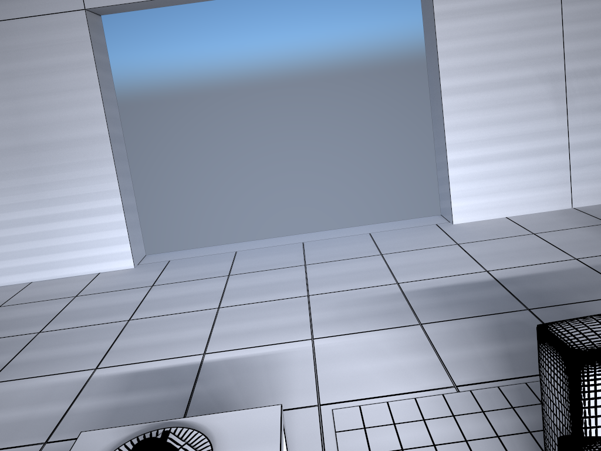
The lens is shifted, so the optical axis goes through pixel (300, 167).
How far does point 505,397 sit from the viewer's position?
2144 millimetres

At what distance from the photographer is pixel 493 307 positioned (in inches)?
116

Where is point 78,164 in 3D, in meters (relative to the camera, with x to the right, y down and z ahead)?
(-1.89, -0.03, 4.41)

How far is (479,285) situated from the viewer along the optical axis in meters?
3.25

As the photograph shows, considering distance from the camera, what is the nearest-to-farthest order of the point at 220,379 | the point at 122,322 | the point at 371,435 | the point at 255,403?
the point at 371,435
the point at 255,403
the point at 220,379
the point at 122,322

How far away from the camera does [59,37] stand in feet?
13.9

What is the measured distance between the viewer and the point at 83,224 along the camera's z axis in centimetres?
449

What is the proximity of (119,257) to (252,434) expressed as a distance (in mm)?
3346

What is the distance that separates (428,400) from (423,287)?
47.1 inches

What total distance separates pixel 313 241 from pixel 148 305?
156 centimetres

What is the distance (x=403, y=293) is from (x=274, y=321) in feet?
2.74

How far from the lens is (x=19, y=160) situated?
14.4 ft

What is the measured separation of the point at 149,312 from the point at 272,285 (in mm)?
860

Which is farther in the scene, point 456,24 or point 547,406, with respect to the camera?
point 456,24

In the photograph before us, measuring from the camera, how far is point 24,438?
231 centimetres

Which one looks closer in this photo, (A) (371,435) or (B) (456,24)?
(A) (371,435)

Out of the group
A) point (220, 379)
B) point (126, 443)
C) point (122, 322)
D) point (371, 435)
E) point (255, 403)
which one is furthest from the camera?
point (122, 322)

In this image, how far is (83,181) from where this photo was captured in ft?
14.5

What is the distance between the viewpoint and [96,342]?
319cm

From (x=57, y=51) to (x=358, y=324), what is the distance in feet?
10.7

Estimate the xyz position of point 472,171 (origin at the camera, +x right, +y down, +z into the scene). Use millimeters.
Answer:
(1495, 33, 4504)

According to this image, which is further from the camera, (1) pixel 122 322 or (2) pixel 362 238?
(2) pixel 362 238

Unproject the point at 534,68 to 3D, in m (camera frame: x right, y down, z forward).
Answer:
(1.99, -0.84, 4.38)
